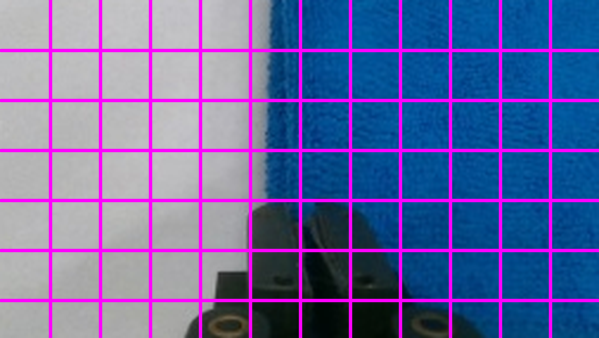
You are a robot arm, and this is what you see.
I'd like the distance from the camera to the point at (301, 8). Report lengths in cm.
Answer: 13.9 cm.
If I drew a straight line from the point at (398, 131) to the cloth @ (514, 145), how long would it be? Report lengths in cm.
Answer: 3.0 cm.
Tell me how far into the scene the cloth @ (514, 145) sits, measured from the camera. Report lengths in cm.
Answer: 13.1 cm.
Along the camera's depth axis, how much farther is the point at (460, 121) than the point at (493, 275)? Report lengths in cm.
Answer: 2.1 cm.
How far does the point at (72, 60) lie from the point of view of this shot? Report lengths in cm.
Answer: 13.3 cm.
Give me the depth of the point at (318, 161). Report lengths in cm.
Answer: 11.5 cm.
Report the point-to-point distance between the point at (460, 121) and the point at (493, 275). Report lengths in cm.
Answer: 4.0 cm.
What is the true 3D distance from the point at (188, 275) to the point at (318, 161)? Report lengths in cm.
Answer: 4.0 cm.
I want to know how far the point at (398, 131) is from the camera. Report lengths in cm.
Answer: 12.6 cm.
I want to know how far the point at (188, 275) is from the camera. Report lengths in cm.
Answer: 11.7 cm.
